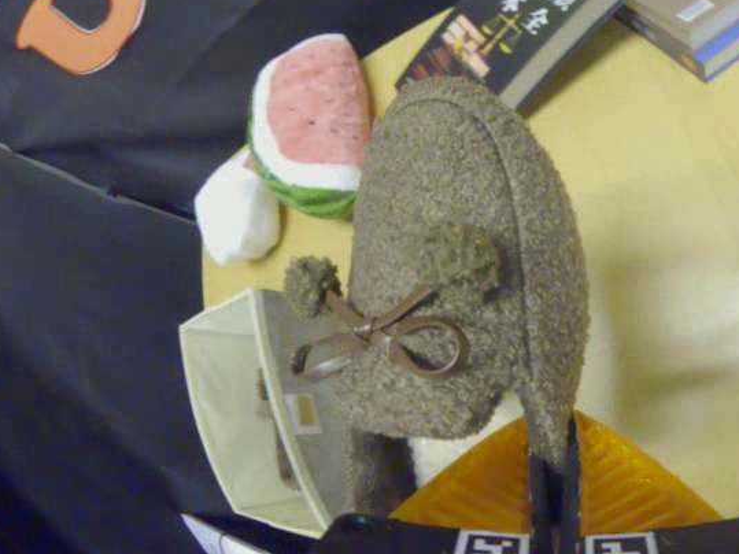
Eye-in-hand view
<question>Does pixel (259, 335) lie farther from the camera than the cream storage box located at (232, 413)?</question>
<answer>No.</answer>
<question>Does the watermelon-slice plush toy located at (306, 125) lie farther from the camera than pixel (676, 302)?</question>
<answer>Yes.</answer>
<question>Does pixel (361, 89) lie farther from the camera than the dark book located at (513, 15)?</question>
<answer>Yes.</answer>
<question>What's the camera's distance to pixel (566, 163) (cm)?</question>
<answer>38.0</answer>
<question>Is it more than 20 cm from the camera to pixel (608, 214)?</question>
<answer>Yes.</answer>
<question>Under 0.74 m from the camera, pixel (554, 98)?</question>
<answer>Yes.</answer>
